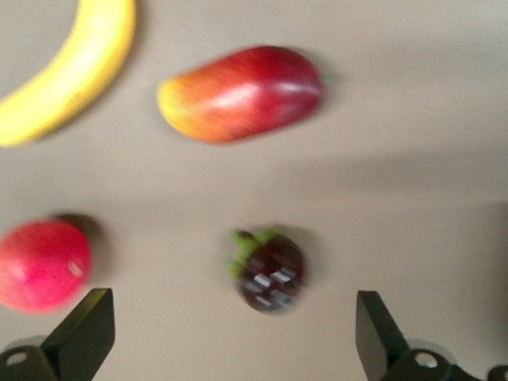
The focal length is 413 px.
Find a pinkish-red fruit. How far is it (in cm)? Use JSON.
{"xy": [36, 265], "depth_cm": 32.0}
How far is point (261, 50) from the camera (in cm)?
28.4
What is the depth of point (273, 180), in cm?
34.8
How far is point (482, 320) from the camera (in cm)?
35.2
